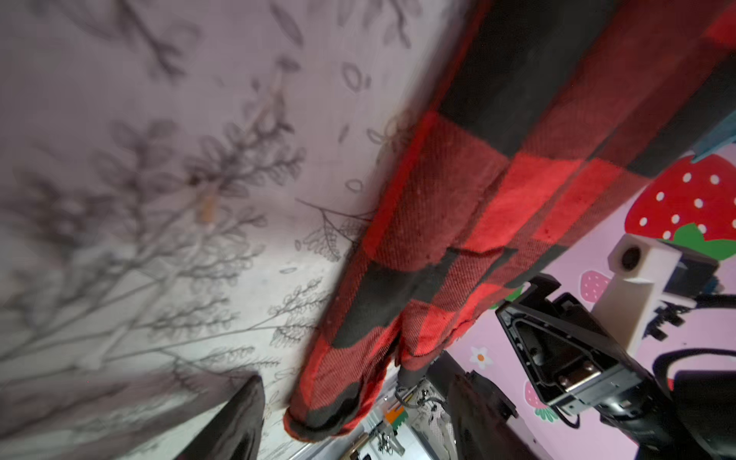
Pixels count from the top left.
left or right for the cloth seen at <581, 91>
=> Right, that's it.
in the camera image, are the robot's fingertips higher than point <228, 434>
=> Yes.
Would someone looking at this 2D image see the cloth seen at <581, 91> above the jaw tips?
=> Yes.
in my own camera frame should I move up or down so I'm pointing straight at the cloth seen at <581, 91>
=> I'd say up.
